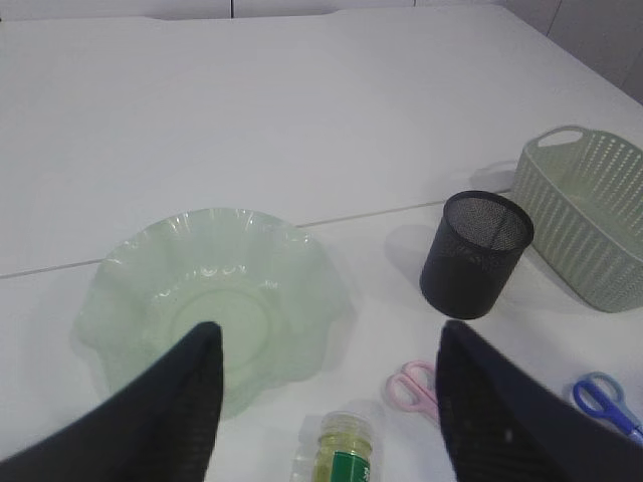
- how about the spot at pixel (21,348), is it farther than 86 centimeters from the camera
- no
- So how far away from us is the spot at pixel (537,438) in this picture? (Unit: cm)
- It's about 7.2 centimeters away.
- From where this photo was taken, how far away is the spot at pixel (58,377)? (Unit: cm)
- The spot at pixel (58,377) sits about 42.0 centimeters away.
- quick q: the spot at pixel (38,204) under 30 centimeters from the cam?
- no
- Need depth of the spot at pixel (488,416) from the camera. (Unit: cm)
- The spot at pixel (488,416) sits about 9.0 centimeters away.
